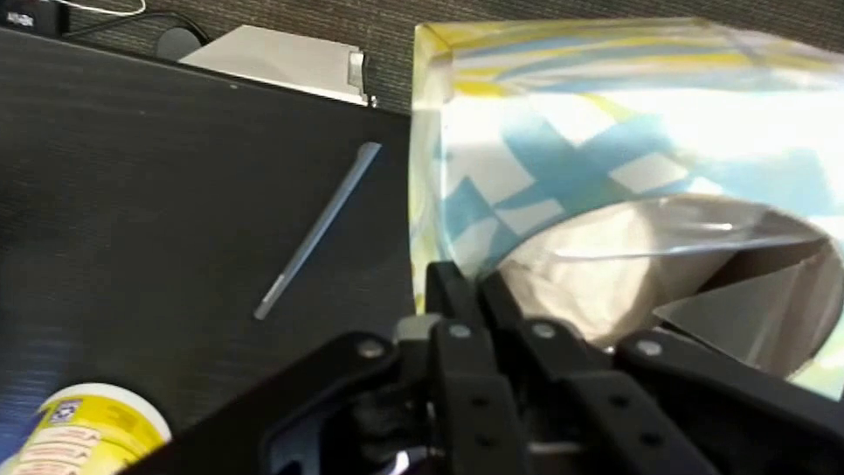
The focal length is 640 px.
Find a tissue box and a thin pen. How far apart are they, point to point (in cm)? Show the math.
Tissue box: at (576, 134), depth: about 14.8 cm
Thin pen: at (318, 230), depth: about 43.4 cm
Gap in the image plane: about 7.6 cm
Depth gap = 43.4 - 14.8 = 28.6 cm
Total distance = sqrt(gap in the image plane^2 + depth gap^2) = sqrt(7.6^2 + 28.6^2) = 29.6 cm
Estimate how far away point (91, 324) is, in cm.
46.5
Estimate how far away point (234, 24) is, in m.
1.068
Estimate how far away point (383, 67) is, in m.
1.094
